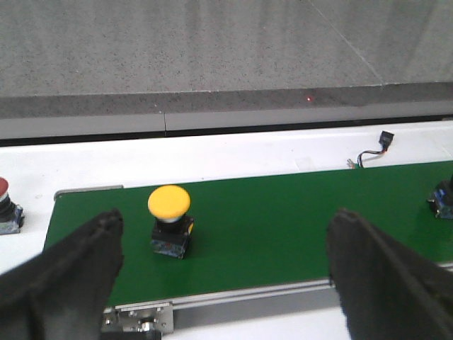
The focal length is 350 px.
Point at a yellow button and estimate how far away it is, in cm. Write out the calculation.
Location: (168, 202)
Edge pixels: (148, 201), (190, 201)
Size in pixels = 190 - 148 = 42 px
Actual size ~ 3.9 cm
Distance from the camera = focal length * actual size / size in pixels = 350 * 3.9 / 42 = 32.5 cm
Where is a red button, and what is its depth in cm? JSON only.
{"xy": [3, 184], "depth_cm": 41.2}
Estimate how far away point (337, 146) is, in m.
0.611
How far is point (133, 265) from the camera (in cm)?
34.8
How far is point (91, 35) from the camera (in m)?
0.666
